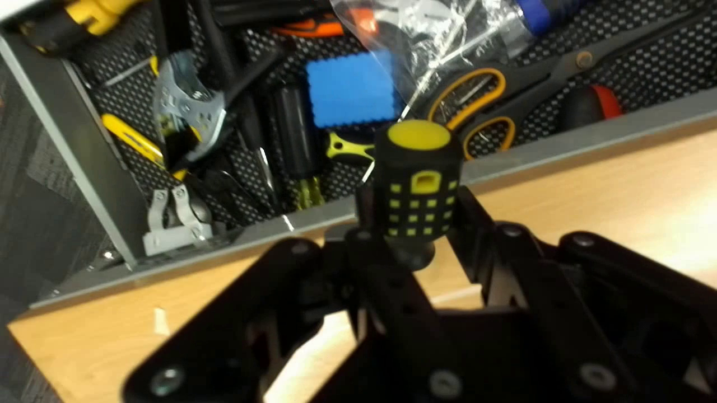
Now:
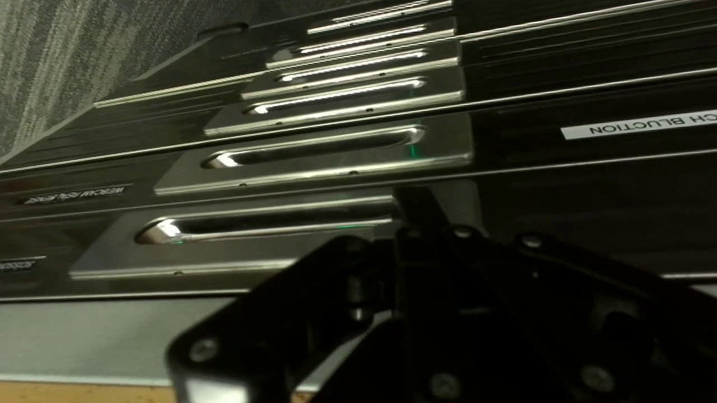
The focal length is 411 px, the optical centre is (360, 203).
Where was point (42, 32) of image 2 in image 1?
hidden
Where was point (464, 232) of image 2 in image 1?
on the gripper
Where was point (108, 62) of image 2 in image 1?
hidden
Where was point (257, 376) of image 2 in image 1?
on the gripper
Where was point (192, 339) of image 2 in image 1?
on the gripper
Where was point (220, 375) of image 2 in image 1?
on the gripper
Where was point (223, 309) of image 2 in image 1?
on the gripper
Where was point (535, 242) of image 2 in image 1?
on the gripper
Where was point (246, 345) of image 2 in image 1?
on the gripper
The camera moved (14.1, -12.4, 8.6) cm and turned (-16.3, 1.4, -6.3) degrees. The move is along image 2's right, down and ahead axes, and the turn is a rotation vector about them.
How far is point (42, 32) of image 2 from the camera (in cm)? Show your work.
Same point in image 1: hidden, so can't triangulate
Depth by eye ~ 94.7 cm
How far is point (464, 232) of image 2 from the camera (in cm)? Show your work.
Same point in image 1: it moves with the camera, so can't triangulate
Depth by eye ~ 13.0 cm
